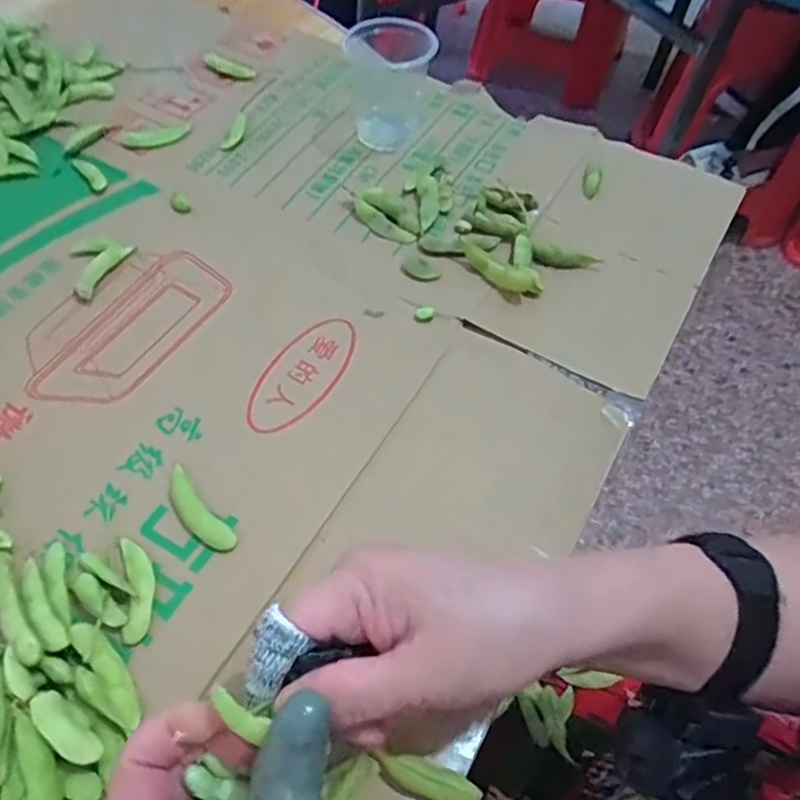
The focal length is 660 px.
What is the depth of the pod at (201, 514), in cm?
34.1
